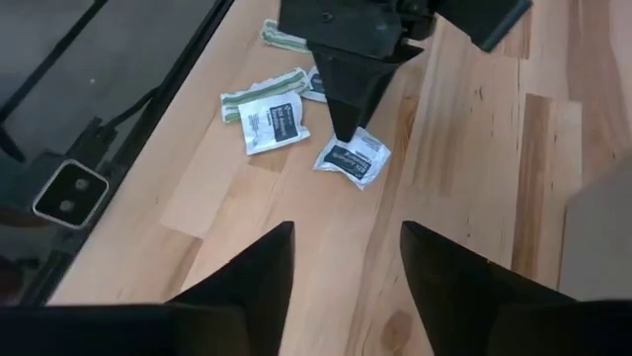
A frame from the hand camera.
Question: Which horizontal and vertical shift centers the end effector on the narrow green-and-white strip packet located at (290, 82)?
Answer: Left: 4.1 centimetres, up: 3.4 centimetres.

Question: Along the direction of approach, how far does the narrow green-and-white strip packet located at (290, 82) lie ahead of the tips?
Answer: 22.0 centimetres.

Question: whats the distance to the small white packet located at (356, 158) from the gripper fingers
Answer: 15.8 centimetres.

